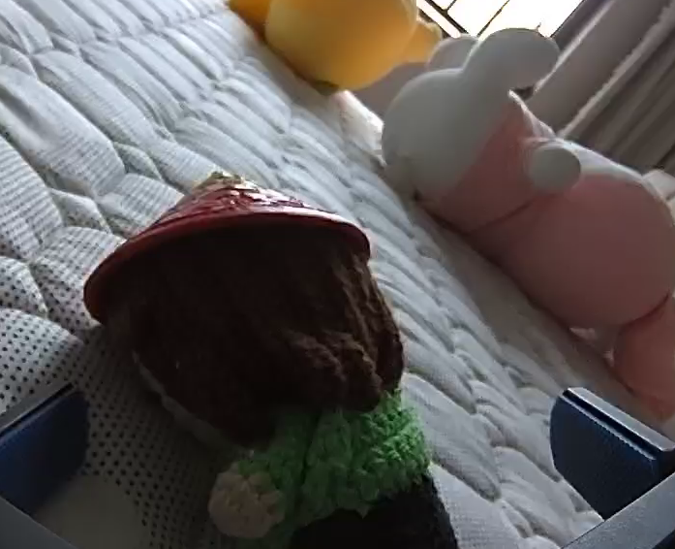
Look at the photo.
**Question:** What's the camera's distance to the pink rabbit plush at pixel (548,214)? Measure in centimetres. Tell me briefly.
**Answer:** The distance from the camera to the pink rabbit plush at pixel (548,214) is 74.4 centimetres.

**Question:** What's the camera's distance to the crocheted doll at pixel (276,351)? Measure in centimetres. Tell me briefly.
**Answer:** The distance from the camera to the crocheted doll at pixel (276,351) is 14.8 centimetres.

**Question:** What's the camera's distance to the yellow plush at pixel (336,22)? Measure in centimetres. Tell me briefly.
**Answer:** The distance from the camera to the yellow plush at pixel (336,22) is 88.7 centimetres.

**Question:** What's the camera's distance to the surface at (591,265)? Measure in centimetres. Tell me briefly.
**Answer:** The distance from the camera to the surface at (591,265) is 75.1 centimetres.

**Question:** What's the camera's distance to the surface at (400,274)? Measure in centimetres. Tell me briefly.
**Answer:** The distance from the camera to the surface at (400,274) is 45.5 centimetres.

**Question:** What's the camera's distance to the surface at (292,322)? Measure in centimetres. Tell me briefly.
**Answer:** The distance from the camera to the surface at (292,322) is 15.2 centimetres.

